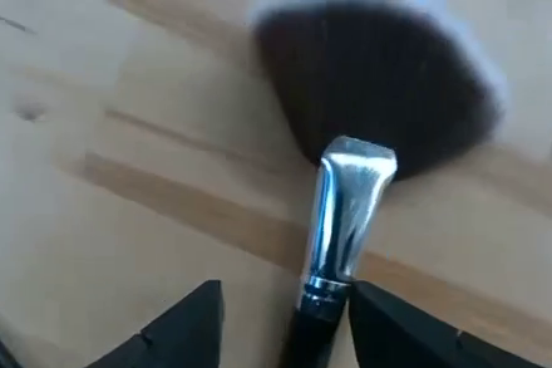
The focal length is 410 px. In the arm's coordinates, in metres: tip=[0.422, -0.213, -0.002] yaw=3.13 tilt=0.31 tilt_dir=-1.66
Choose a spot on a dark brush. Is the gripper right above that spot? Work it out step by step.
Dark brush: at (380, 82)
Spot straight below the gripper: (292, 294)
Offset right in the image ≈ 0.019 m
Offset up in the image ≈ 0.054 m
Image right, in the arm's axes = (cos(yaw), sin(yaw)) = (cos(3.13), sin(3.13)) = (-1.000, 0.012)
Image up, in the arm's axes = (-sin(yaw), cos(yaw)) = (-0.012, -1.000)
Move = offset right · image right + offset up · image up = 0.019 · (-1.000, 0.012) + 0.054 · (-0.012, -1.000) = (-0.020, -0.054) m
Target = tip + move = (0.422, -0.213) + (-0.020, -0.054) = (0.402, -0.267) m
Distance to move = √((-0.020)² + (-0.054)²) = 0.058 m
Lined up (within 0.02 m)? 0.058 ≥ 0.02, so no
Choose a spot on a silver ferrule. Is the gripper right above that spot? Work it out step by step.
Silver ferrule: at (359, 163)
Spot straight below the gripper: (292, 294)
Offset right in the image ≈ 0.014 m
Offset up in the image ≈ 0.034 m
Image right, in the arm's axes = (cos(yaw), sin(yaw)) = (cos(3.13), sin(3.13)) = (-1.000, 0.012)
Image up, in the arm's axes = (-sin(yaw), cos(yaw)) = (-0.012, -1.000)
Move = offset right · image right + offset up · image up = 0.014 · (-1.000, 0.012) + 0.034 · (-0.012, -1.000) = (-0.014, -0.034) m
Target = tip + move = (0.422, -0.213) + (-0.014, -0.034) = (0.408, -0.247) m
Distance to move = √((-0.014)² + (-0.034)²) = 0.037 m
Lined up (within 0.02 m)? 0.037 ≥ 0.02, so no
